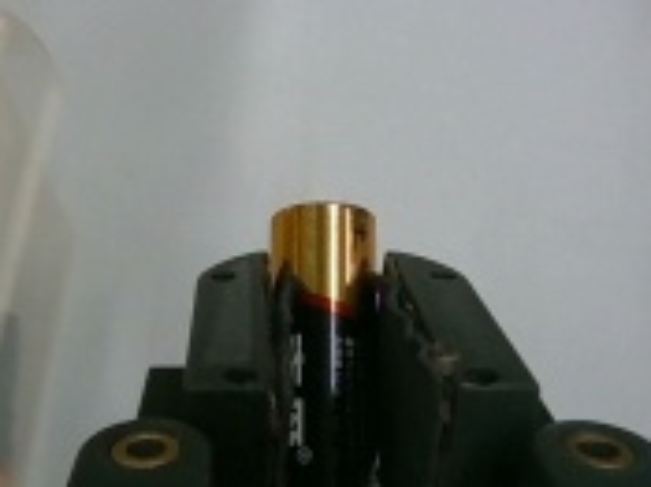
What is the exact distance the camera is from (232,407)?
72mm

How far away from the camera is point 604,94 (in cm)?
24.8

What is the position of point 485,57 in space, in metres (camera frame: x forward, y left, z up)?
(0.253, -0.047, 0.056)

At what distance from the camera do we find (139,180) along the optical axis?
23.4cm

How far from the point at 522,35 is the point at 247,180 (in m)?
0.096

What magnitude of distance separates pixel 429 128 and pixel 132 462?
19.0 cm

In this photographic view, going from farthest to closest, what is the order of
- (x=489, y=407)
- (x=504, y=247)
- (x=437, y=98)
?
(x=437, y=98), (x=504, y=247), (x=489, y=407)

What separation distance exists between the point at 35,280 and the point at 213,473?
16.4 cm

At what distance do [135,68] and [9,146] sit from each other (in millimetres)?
126

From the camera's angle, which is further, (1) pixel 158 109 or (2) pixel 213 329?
(1) pixel 158 109

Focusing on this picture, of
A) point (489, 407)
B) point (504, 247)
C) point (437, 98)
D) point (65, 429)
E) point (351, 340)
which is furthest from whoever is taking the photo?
point (437, 98)

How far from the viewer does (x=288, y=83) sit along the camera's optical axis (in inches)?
9.79

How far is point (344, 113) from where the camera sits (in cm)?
24.4

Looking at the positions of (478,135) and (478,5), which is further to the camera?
(478,5)

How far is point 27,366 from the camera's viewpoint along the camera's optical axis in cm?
20.9

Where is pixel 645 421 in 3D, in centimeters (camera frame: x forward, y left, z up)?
(20.6, -7.9, -4.5)

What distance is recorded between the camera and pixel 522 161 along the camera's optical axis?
0.238 meters

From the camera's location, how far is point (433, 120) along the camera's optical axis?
0.243 meters

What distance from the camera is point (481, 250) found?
0.739ft

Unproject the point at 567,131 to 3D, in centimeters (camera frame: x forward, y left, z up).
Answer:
(24.2, -6.9, 3.2)

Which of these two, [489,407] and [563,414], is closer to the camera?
[489,407]

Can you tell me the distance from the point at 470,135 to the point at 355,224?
14.9cm

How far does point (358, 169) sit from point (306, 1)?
0.207 ft
